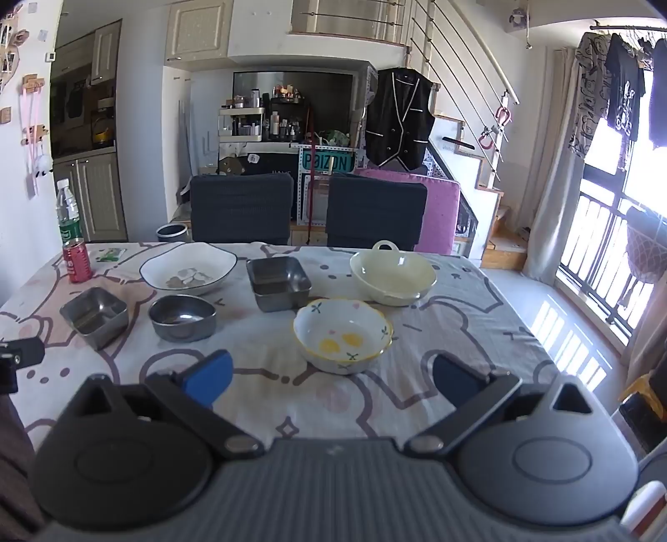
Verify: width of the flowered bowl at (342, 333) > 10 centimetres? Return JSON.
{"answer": true}
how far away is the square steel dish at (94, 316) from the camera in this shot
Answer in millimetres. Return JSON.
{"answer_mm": 447}
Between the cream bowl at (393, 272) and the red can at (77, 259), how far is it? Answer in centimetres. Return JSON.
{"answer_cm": 69.9}
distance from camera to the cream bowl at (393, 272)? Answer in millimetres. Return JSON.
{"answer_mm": 640}
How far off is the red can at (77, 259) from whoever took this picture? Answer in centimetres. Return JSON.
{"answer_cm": 50.8}
